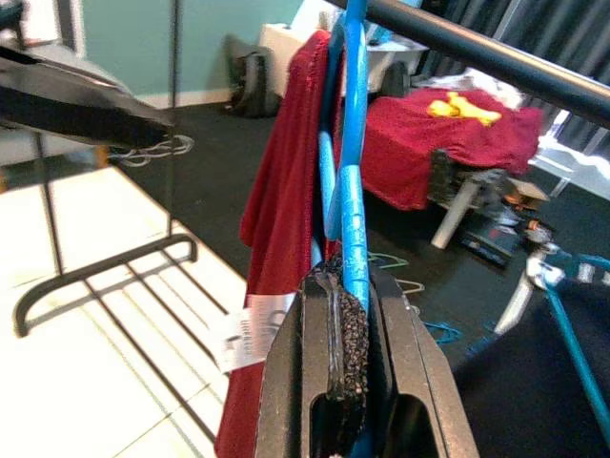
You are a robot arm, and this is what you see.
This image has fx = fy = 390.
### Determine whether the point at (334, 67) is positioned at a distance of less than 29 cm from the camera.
Yes.

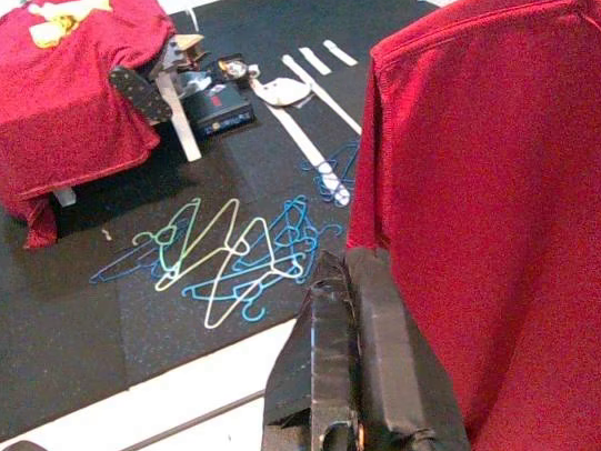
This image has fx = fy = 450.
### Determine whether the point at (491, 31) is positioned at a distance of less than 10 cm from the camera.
No.

